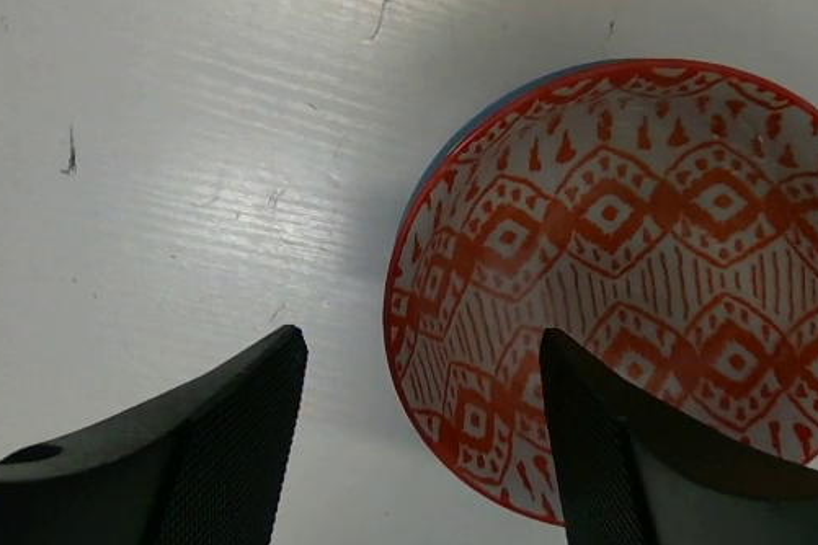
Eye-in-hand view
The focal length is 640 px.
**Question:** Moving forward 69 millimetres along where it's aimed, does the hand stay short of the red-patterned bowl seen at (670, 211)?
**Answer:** No.

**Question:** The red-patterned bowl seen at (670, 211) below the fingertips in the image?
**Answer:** No.

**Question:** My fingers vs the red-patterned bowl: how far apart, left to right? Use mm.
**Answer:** right 69

